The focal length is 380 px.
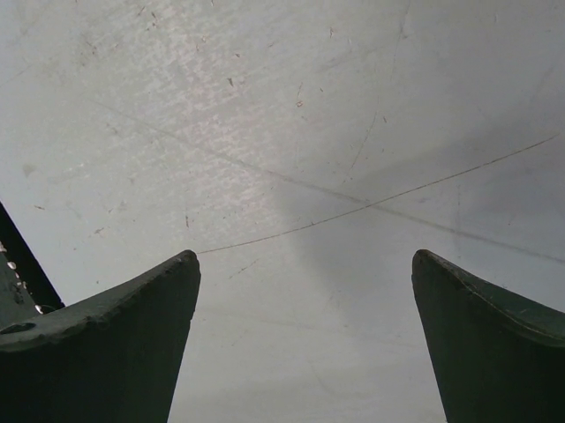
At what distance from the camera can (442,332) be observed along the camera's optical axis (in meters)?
0.113

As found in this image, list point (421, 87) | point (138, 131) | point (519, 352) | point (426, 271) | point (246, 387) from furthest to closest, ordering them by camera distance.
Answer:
point (246, 387) > point (138, 131) > point (421, 87) > point (426, 271) > point (519, 352)

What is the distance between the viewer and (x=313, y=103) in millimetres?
164

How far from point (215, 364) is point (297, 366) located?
0.053m

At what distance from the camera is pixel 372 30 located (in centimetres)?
14.8

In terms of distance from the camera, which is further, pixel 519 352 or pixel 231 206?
pixel 231 206

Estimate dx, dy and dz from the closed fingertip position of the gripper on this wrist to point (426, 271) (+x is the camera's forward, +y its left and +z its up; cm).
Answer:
(-2.1, -4.1, -0.3)

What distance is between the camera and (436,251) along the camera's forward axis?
0.172m

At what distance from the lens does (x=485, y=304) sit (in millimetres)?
86

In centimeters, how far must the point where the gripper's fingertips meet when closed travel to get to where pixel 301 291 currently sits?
5.6

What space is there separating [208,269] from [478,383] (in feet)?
0.495

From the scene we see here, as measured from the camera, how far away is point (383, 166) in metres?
0.165

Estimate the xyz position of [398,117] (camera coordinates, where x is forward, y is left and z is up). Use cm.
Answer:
(15.7, -4.9, 3.9)

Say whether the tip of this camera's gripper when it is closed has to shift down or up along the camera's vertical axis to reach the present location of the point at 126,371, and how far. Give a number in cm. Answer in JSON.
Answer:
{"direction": "down", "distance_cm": 2.0}

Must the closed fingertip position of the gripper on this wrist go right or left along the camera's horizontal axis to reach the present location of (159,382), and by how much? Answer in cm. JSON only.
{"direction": "left", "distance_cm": 4.4}

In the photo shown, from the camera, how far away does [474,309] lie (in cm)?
9.1

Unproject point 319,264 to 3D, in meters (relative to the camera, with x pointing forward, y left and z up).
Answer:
(0.191, -0.019, -0.027)

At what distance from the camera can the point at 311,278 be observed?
196mm

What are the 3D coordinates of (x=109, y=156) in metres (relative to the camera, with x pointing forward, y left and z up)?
(0.203, 0.089, 0.029)

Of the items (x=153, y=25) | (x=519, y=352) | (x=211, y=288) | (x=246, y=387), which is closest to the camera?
(x=519, y=352)

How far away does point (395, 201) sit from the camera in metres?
0.169

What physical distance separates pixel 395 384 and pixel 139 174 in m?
0.178

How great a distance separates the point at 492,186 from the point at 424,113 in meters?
0.043

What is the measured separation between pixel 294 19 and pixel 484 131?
0.295 ft

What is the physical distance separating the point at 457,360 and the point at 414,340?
0.312 feet

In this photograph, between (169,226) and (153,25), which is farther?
(169,226)

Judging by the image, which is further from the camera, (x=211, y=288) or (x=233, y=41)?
(x=211, y=288)
